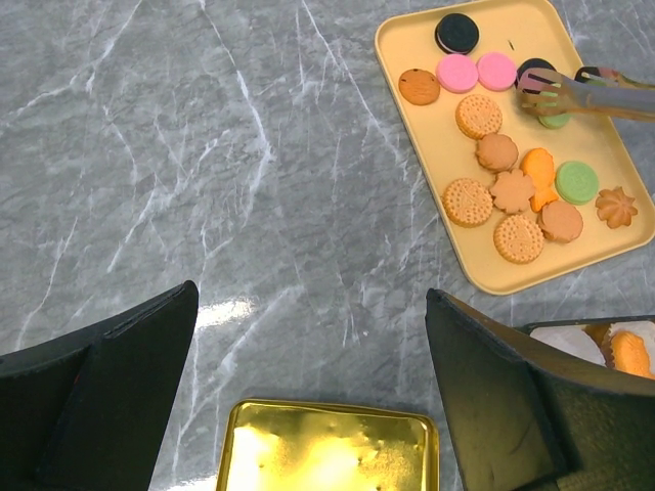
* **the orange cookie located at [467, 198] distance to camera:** 15.1 in
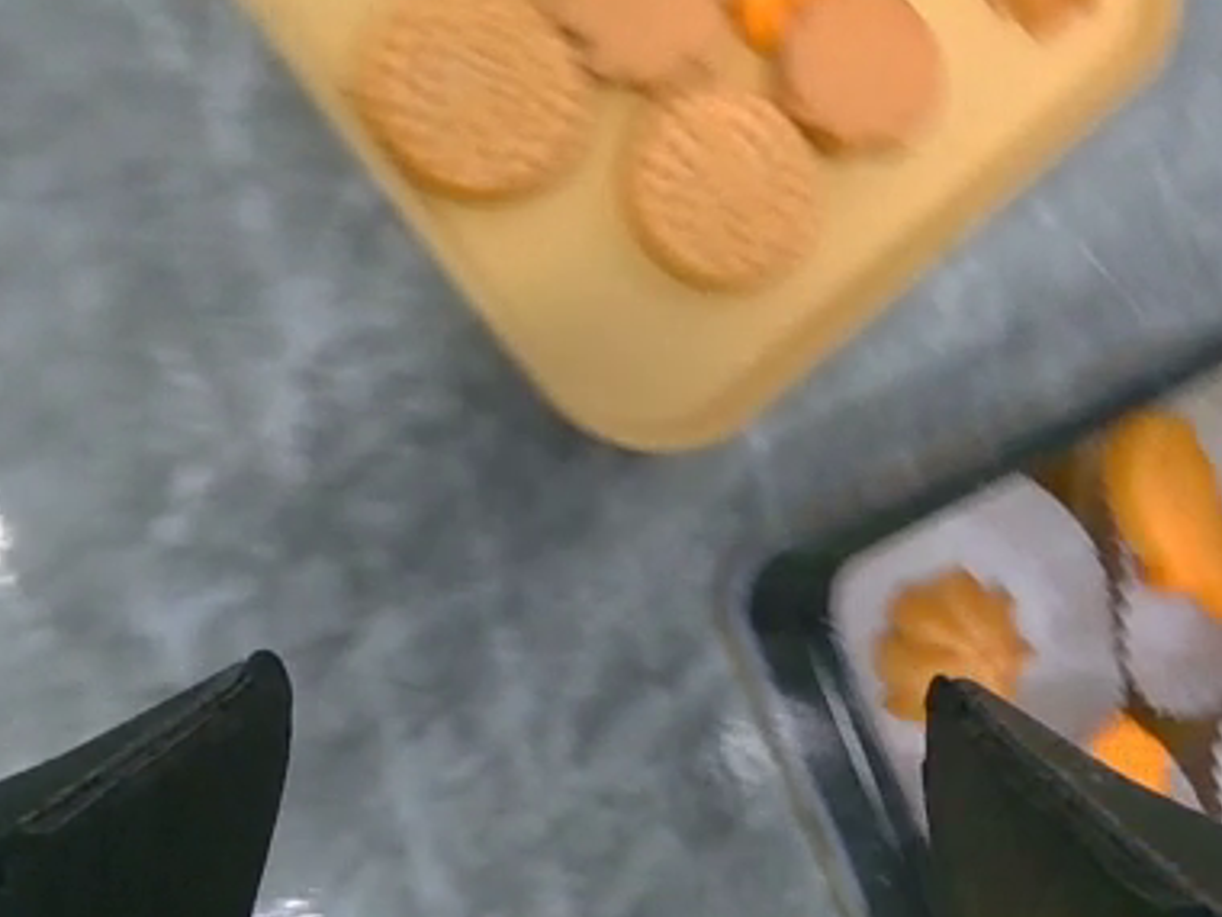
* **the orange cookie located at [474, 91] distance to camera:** 10.6 in
